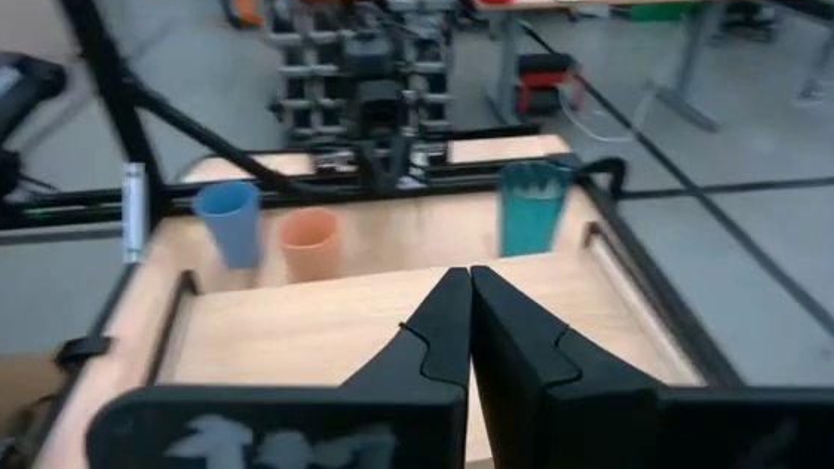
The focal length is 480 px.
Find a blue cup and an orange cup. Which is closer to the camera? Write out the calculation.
Blue cup: pixel (226, 201), depth: about 67.6 cm
Orange cup: pixel (321, 266), depth: about 55.7 cm
Comparison: 55.7 < 67.6
Closer: orange cup
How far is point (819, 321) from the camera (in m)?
1.632
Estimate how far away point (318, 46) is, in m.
2.224
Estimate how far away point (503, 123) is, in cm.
277.7
